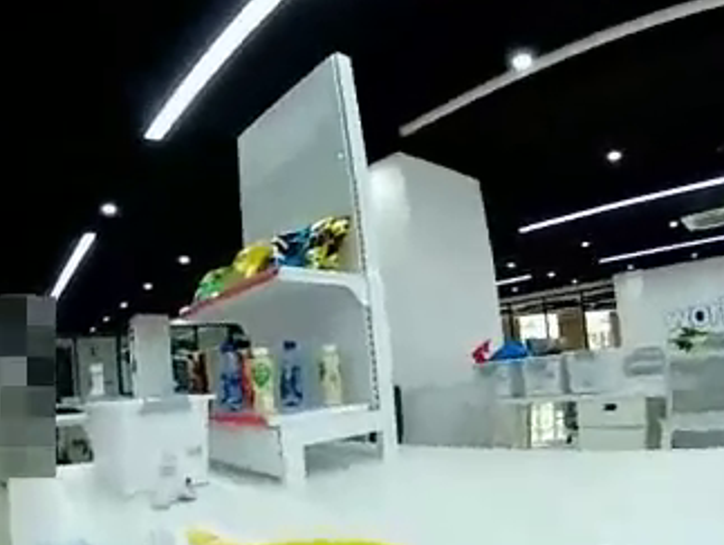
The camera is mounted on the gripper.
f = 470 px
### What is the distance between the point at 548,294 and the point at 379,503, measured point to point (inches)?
around 215.4 inches

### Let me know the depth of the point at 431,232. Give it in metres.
around 3.211 metres

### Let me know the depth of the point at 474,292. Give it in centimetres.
around 332.2 centimetres

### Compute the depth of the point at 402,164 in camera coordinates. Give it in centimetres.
around 324.4 centimetres

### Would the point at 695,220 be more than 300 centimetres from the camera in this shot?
yep

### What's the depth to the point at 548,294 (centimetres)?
around 574.6 centimetres

